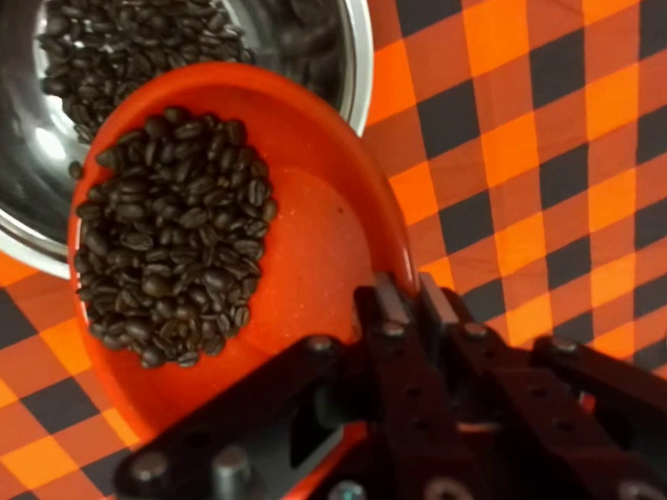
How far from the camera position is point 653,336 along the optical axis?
1.693ft

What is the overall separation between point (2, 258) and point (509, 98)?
13.68 inches

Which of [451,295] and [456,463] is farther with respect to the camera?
[451,295]

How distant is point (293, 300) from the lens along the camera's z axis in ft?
0.682

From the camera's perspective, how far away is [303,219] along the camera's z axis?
19.8 cm

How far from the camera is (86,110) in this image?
27.8cm

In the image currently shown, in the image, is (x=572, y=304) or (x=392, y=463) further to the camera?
(x=572, y=304)

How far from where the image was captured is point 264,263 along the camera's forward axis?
21.0 centimetres

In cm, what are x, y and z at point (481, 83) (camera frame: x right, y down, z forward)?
(9.8, -11.0, 34.4)

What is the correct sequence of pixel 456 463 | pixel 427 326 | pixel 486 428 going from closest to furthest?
pixel 456 463
pixel 486 428
pixel 427 326

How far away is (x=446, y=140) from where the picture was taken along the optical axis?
1.170ft

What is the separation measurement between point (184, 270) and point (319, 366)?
10.3 cm

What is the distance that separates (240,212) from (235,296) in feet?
0.115

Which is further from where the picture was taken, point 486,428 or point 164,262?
point 164,262

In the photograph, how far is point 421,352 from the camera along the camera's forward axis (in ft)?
0.389

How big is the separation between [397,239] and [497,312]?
315 mm

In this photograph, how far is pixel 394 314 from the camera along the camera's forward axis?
14.2cm

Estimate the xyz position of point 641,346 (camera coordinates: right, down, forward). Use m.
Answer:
(0.302, 0.095, 0.518)

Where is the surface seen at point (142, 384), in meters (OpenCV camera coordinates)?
(-0.079, 0.056, 0.206)

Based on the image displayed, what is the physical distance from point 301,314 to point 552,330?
13.47 inches

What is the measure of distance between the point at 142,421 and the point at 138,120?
11.8 centimetres

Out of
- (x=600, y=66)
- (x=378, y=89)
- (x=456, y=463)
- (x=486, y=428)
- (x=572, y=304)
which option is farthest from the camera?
(x=572, y=304)

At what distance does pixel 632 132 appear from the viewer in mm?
396
